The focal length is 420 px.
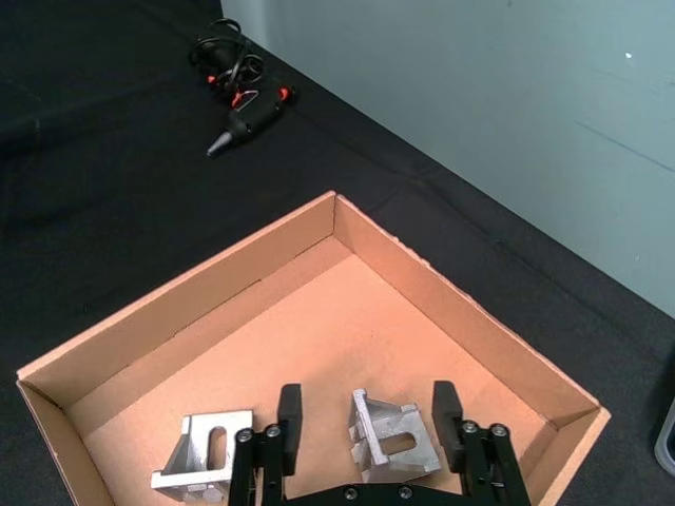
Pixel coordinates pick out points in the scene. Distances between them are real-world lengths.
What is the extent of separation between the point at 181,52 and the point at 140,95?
0.308 ft

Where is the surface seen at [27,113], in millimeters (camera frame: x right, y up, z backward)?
(-282, 129, -376)

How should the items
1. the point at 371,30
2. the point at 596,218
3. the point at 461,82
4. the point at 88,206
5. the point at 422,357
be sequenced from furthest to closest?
the point at 371,30 > the point at 461,82 > the point at 596,218 > the point at 88,206 > the point at 422,357

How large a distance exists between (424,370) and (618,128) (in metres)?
0.429

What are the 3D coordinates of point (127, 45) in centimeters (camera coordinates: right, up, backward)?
(-23.8, 23.6, -46.6)

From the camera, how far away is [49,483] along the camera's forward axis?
196 millimetres

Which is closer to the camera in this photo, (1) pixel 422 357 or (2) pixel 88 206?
(1) pixel 422 357

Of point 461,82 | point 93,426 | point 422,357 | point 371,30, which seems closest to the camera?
point 93,426

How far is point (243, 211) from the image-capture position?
31.8cm

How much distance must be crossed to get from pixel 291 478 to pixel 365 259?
0.143 meters

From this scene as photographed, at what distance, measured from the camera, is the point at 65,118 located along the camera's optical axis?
37.4cm

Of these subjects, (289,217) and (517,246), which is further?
(517,246)

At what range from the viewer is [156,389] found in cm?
22.7

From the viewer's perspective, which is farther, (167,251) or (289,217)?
(167,251)

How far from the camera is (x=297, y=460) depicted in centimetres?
21.0

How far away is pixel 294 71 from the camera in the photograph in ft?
1.487

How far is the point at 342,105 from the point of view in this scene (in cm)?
41.5

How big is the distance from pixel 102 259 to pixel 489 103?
0.544 m

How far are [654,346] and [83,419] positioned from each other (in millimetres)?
344

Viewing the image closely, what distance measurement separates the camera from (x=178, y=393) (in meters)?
0.226

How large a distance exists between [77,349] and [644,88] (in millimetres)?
571

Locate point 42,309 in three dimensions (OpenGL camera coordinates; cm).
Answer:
(-18.1, -3.4, -25.4)

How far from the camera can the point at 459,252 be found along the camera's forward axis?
307 millimetres
